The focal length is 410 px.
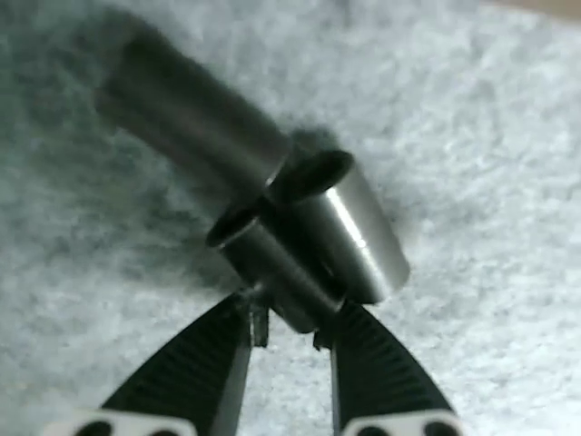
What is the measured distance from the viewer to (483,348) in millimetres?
113

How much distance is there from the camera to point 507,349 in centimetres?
11.3

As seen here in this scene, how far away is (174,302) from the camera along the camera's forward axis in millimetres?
102

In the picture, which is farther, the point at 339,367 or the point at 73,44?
the point at 339,367

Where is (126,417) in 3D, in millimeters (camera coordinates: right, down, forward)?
(-31, 35, 73)

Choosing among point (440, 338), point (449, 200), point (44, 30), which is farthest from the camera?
point (440, 338)

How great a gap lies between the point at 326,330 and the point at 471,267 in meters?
0.039

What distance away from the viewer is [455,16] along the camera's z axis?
6.5cm

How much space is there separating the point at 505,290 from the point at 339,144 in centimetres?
5.8

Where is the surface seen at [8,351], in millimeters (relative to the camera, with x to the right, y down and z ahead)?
(-83, 37, 115)

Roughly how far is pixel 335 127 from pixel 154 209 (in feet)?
0.135

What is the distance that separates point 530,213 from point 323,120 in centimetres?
5.1

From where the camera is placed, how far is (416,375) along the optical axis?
0.089 metres

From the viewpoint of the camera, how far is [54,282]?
0.099 metres

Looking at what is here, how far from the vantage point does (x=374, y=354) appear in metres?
0.095

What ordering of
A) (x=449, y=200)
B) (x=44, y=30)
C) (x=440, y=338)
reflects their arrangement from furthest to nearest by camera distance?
(x=440, y=338), (x=449, y=200), (x=44, y=30)

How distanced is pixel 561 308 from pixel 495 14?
0.077 m

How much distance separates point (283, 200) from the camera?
0.285ft

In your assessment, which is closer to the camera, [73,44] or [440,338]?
[73,44]

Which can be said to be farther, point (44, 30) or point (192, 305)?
point (192, 305)

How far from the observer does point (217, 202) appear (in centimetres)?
8.6

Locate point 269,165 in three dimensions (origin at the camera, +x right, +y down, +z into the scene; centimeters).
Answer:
(-0.6, -1.0, 7.5)

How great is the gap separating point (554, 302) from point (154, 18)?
10.8 cm
